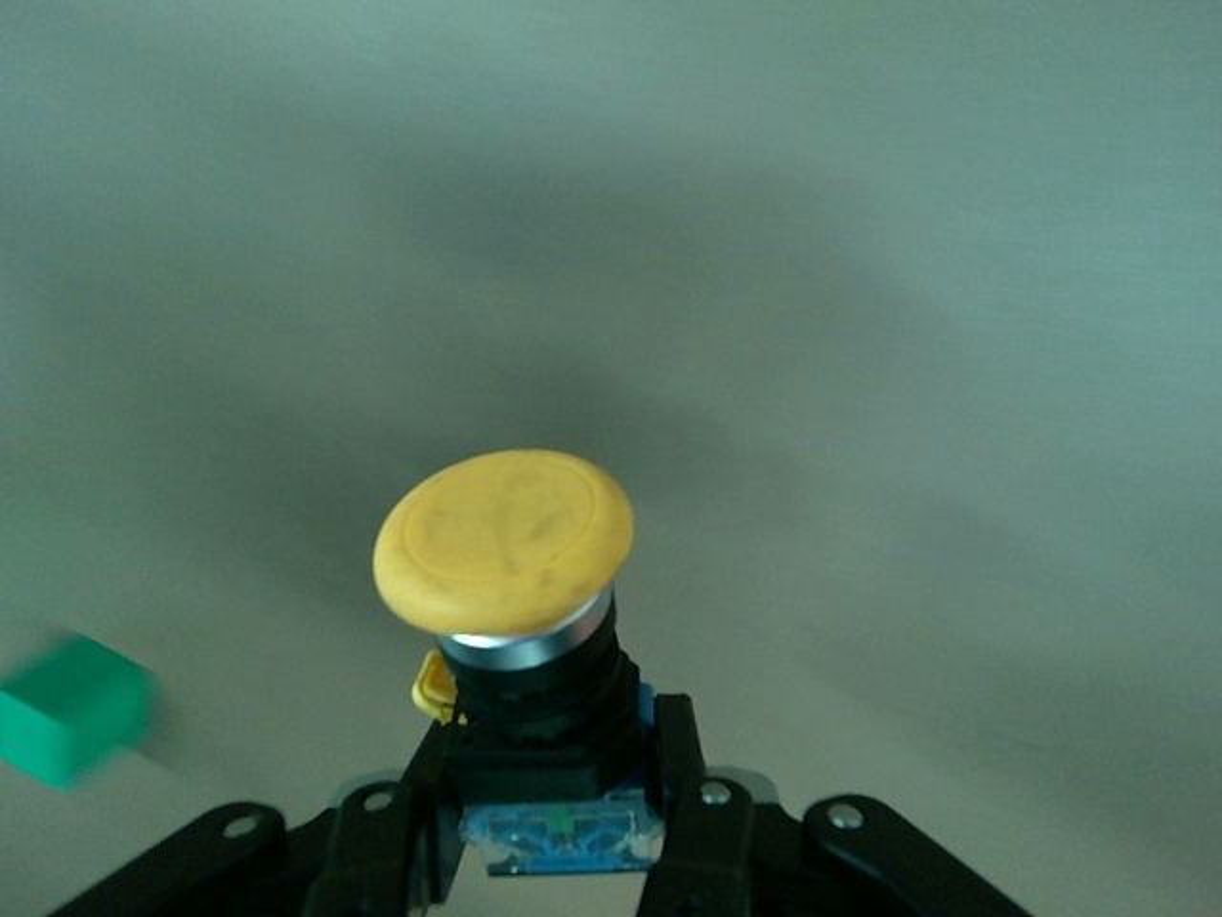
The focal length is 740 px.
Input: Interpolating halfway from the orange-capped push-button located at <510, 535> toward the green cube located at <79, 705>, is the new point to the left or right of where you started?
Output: Left
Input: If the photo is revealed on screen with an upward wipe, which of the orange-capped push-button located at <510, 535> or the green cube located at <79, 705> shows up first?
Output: The green cube
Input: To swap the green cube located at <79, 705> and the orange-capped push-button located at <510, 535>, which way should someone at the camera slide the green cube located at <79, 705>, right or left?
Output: Right
